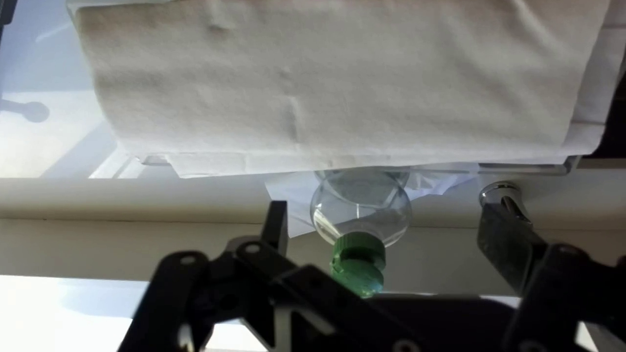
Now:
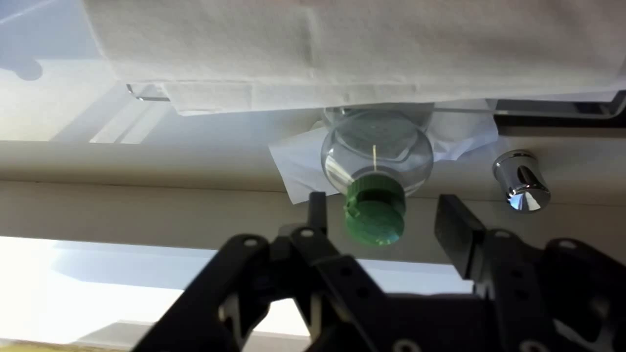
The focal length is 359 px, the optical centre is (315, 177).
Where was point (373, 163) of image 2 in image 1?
[357, 217]
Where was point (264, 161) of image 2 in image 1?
[261, 196]
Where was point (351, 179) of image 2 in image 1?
[337, 233]
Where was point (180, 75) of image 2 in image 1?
[182, 148]
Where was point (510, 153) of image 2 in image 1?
[495, 185]
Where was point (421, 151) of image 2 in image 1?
[400, 206]
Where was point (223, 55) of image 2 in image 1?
[219, 133]
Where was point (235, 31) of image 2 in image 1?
[229, 114]
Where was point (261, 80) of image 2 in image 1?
[253, 152]
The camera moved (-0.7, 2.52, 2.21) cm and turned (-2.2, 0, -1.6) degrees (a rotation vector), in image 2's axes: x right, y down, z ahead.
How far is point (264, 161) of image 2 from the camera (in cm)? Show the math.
In image 1: (261, 196)
Lens distortion: small
With the camera's turn undone = (261, 196) rotated by (2.2, 0, 1.6) degrees = (261, 181)
Shift in y = 181 − 161 = 20 px
Pixels from centre = 181 − 177 = 4 px
Depth = (focal length × move down − pixels from centre × move ahead) / shift = (359 × 2.52 − 4 × 2.21) / 20 = (904.68 − 8.84) / 20 = 895.84 / 20 = 44.8 cm
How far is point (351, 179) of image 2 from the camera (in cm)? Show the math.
In image 1: (337, 233)
Lens distortion: small
With the camera's turn undone = (337, 233) rotated by (2.2, 0, 1.6) degrees = (336, 220)
Shift in y = 220 − 179 = 41 px
Pixels from centre = 220 − 177 = 43 px
Depth = (focal length × move down − pixels from centre × move ahead) / shift = (359 × 2.52 − 43 × 2.21) / 41 = (904.68 − 95.03) / 41 = 809.65 / 41 = 19.7 cm
